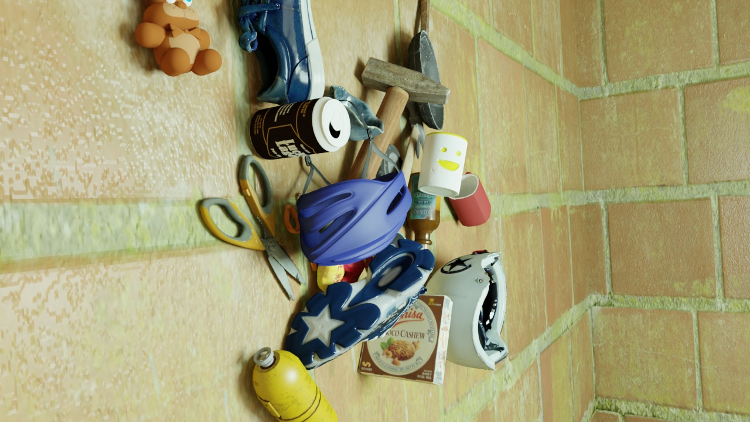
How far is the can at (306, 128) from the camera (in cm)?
72.4
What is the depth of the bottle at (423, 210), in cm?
109.1
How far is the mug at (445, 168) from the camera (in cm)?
103.3
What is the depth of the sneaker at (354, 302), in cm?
83.8
